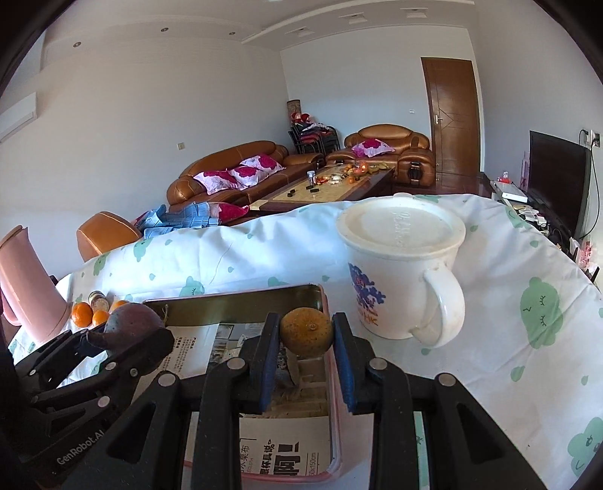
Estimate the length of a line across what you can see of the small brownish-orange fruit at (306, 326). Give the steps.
Physical span ≈ 2.5 cm
Opposite edges: (306, 307), (306, 359)
Apparent span = 359 − 307 = 52 px
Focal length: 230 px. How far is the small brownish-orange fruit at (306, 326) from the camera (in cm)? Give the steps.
Distance from the camera = focal length × physical span / apparent span = 230 × 2.5 / 52 = 11.1 cm
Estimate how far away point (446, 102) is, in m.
2.590
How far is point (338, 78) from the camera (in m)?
3.167
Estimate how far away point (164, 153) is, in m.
2.170
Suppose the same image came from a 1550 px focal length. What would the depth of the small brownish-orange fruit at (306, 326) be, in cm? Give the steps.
Distance from the camera = focal length × physical span / apparent span = 1550 × 2.5 / 52 = 74.5 cm
